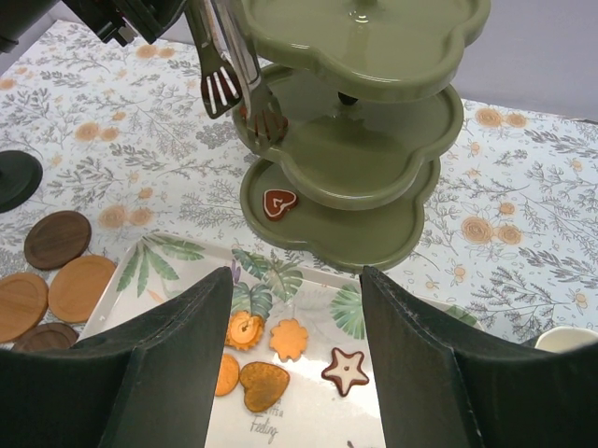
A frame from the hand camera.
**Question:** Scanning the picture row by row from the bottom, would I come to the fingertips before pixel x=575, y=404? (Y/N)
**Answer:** N.

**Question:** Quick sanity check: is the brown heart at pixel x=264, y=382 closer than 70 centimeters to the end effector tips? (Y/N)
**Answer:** Y.

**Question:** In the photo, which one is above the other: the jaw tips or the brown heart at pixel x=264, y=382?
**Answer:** The jaw tips.

